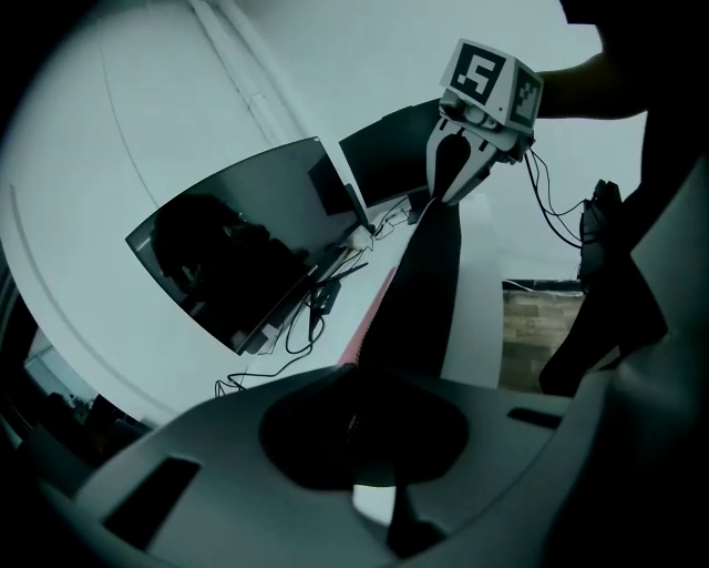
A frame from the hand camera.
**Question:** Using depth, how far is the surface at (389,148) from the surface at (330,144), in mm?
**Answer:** 436

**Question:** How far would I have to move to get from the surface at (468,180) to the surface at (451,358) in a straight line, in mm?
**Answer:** 263

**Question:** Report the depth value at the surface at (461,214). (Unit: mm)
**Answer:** 569

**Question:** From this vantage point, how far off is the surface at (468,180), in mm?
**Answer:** 159

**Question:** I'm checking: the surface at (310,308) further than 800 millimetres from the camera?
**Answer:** no

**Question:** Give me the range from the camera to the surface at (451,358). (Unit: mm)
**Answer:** 241

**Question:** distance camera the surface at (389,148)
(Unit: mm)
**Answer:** 551

